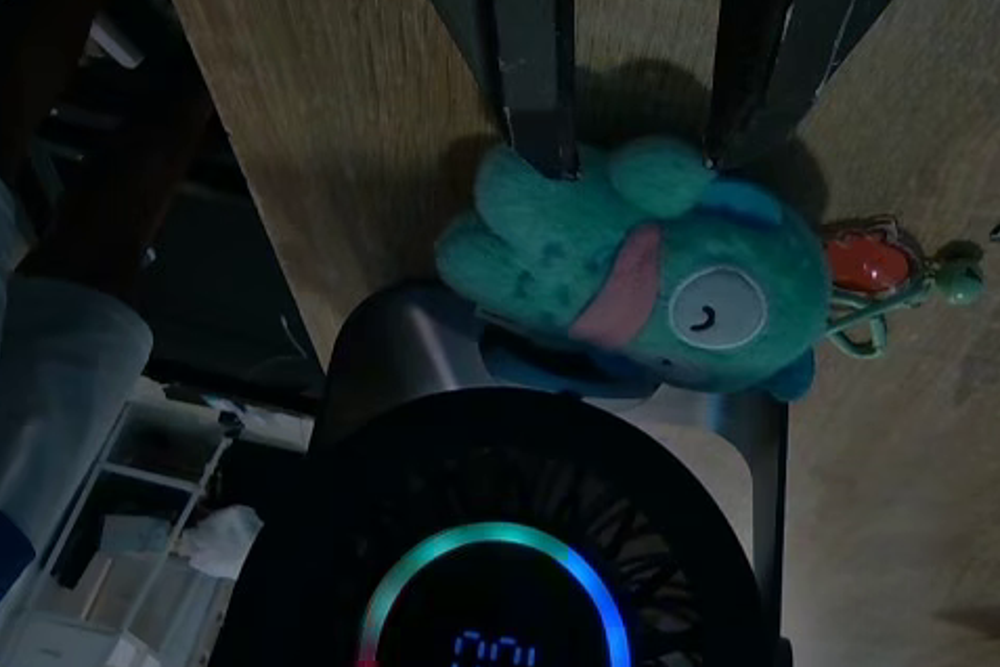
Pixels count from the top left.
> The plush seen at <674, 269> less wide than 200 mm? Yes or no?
yes
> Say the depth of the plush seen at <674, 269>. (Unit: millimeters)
198 mm
